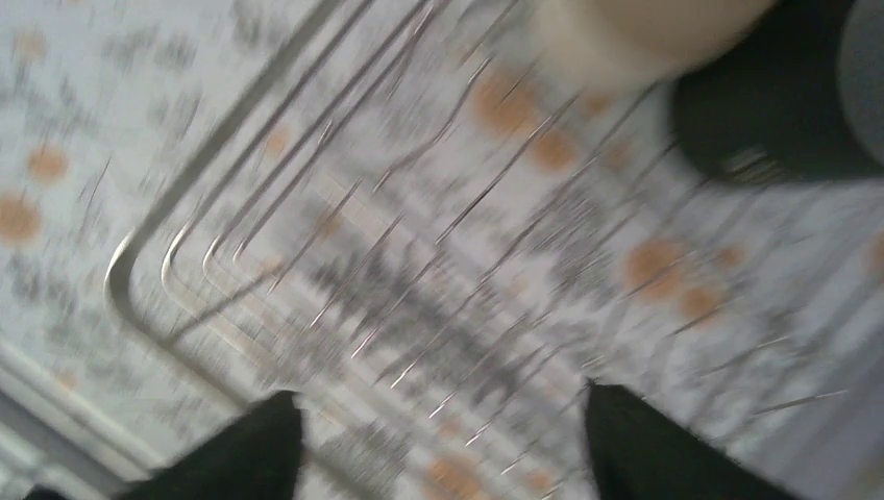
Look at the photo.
Right now, the cream mug seen at (624, 31) is 163 millimetres from the gripper tips.
